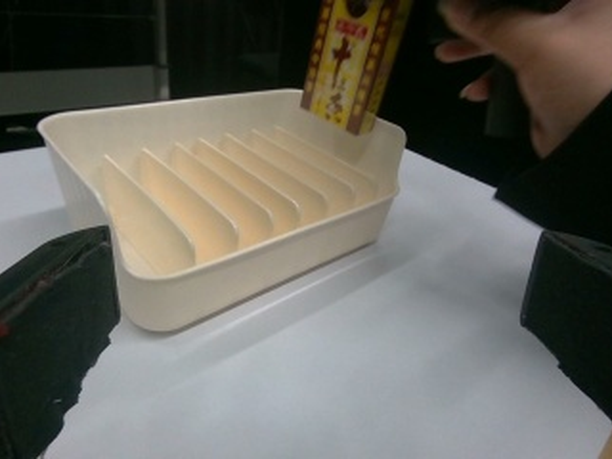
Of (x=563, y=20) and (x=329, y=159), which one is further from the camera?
(x=329, y=159)

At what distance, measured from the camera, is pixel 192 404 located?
206mm

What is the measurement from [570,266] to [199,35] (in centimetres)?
252.7

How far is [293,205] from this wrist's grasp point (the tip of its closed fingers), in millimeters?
153

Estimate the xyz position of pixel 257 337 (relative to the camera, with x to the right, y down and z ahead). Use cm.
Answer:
(-3.0, 6.5, 25.0)

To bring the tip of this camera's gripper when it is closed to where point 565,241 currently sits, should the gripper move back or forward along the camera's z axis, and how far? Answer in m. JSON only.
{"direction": "back", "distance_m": 0.033}

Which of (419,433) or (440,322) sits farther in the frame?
(440,322)

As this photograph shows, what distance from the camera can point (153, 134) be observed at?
307 mm

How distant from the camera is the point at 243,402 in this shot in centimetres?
21.2

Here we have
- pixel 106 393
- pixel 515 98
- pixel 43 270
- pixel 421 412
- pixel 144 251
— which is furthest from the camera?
pixel 144 251

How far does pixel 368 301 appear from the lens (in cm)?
29.3

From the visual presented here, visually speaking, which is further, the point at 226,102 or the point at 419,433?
the point at 226,102

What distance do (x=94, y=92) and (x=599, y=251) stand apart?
192.9cm

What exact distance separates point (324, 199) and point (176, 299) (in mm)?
118

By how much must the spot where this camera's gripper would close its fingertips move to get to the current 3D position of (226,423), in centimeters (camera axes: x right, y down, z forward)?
(-4.2, 8.8, 8.7)

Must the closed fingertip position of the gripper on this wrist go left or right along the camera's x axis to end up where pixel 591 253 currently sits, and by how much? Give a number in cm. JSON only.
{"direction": "right", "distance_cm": 4.9}

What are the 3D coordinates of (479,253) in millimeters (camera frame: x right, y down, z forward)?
(148, 21, 366)

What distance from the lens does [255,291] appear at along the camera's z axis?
272mm

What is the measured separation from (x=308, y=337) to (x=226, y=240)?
0.078m

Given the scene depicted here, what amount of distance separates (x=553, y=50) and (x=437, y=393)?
18.7cm

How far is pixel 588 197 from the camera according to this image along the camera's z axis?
0.733 ft

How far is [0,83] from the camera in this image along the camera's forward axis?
142.7 cm

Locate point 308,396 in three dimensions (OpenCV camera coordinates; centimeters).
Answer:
(0.1, 8.9, 22.1)

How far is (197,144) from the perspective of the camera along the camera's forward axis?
332 mm

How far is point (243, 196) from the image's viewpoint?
0.872 feet

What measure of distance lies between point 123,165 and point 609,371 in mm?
301

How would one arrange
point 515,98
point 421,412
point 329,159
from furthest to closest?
point 329,159, point 515,98, point 421,412
